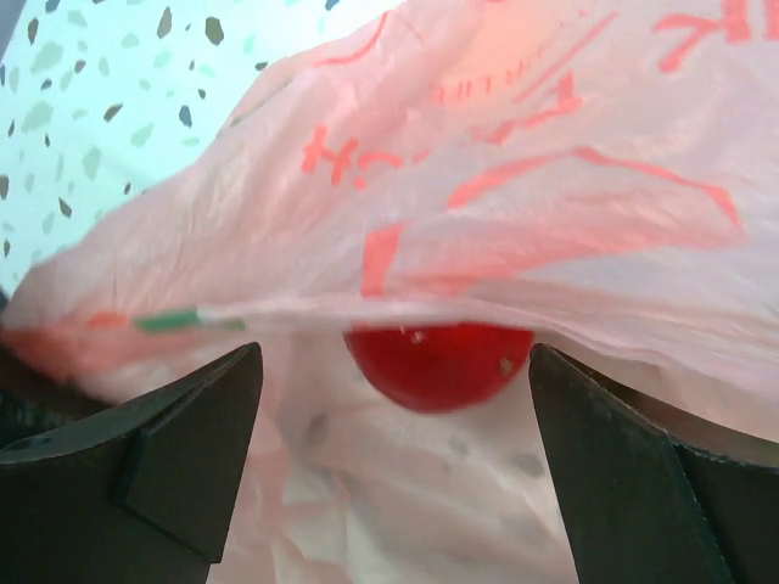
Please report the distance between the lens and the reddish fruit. I'd estimate 0.175 meters.
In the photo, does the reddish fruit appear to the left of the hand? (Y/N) N
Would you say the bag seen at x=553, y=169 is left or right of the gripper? Right for the bag seen at x=553, y=169.
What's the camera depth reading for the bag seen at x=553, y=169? Its depth is about 0.205 meters.
